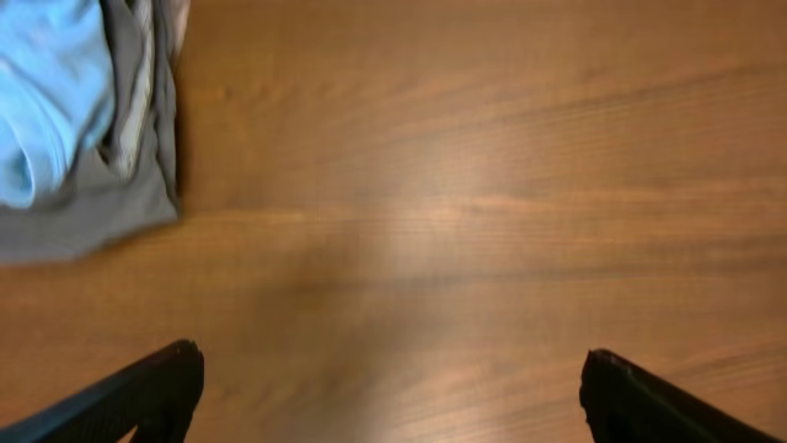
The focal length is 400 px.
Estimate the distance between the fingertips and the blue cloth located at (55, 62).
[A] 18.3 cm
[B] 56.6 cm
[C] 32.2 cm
[C]
